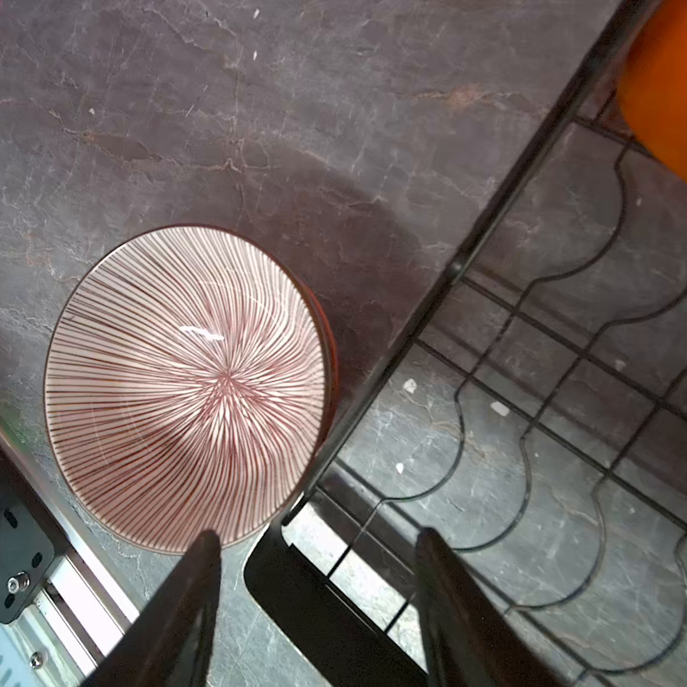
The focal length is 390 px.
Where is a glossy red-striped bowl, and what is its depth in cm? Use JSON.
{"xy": [186, 386], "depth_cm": 19.0}
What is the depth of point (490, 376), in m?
0.208
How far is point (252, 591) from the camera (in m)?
0.158
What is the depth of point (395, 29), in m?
0.241
